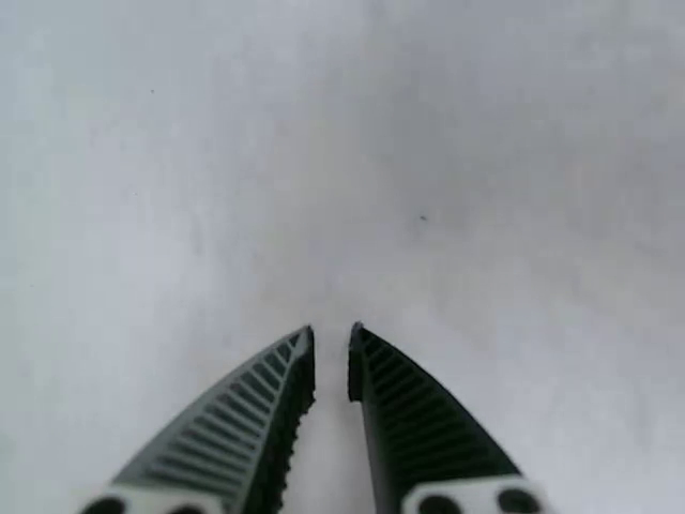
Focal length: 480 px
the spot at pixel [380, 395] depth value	10.2 cm
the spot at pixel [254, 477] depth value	8.2 cm
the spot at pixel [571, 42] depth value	12.1 cm
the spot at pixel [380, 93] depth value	14.3 cm
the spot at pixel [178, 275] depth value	17.3 cm
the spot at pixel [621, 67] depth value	11.5 cm
